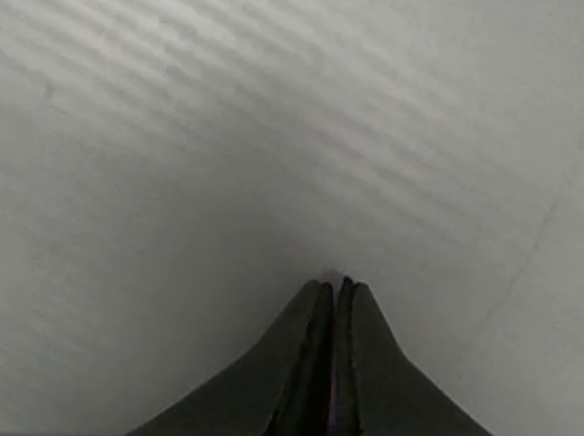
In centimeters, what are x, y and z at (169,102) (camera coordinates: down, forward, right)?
(-2.0, 14.6, -2.1)

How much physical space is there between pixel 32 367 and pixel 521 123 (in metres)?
0.10

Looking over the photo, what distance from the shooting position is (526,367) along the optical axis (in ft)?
0.51

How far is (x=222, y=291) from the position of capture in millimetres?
151

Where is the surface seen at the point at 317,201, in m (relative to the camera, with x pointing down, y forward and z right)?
(-0.003, 0.150, 0.005)

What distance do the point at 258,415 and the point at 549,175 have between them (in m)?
0.09

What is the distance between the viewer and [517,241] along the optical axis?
0.15 m

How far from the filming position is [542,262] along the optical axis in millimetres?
154

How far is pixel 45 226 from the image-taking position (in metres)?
0.15

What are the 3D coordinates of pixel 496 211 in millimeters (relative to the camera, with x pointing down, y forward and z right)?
(-1, 152, 38)

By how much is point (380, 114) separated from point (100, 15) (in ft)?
0.17

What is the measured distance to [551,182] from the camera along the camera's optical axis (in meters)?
0.15

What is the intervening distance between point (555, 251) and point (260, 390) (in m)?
0.08

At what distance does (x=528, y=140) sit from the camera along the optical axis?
0.495ft

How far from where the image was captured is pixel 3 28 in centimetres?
14.4

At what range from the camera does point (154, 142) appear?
0.15m

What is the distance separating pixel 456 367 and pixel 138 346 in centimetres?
5.9

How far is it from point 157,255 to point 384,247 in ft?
0.13
